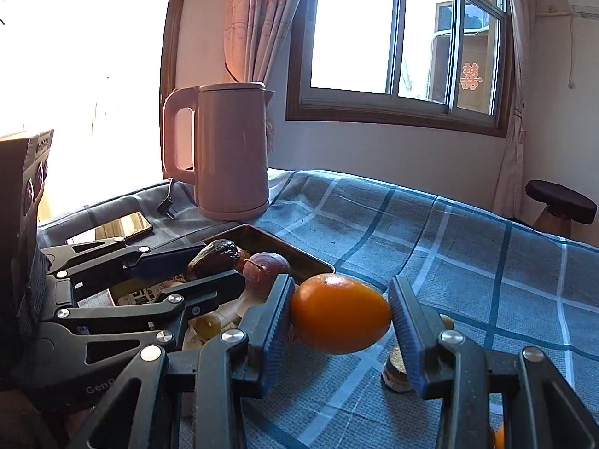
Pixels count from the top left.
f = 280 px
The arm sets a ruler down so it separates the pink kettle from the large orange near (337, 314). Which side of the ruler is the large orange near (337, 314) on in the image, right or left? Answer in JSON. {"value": "right"}
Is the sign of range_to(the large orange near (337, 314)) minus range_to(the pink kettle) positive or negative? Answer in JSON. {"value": "negative"}
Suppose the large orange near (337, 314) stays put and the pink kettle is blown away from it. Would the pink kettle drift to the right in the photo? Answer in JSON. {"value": "no"}
